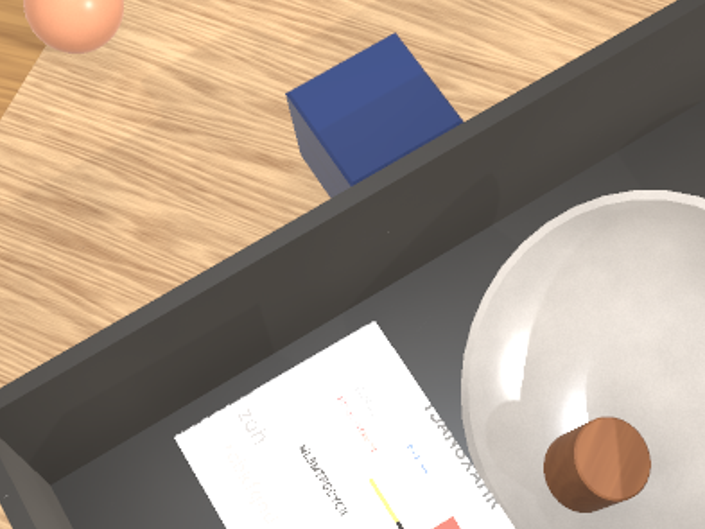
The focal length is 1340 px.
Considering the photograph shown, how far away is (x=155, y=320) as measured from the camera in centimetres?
42.2

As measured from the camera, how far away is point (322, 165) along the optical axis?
499 millimetres

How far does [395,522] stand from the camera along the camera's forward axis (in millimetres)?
386

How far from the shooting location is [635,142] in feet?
1.690

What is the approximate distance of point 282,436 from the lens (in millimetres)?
400

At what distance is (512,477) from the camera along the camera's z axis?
44.5 centimetres

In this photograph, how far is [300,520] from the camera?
1.273 ft

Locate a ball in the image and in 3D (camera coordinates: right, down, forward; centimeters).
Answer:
[74,2], at (-10.8, -10.2, 52.8)

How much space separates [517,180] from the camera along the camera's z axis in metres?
0.486
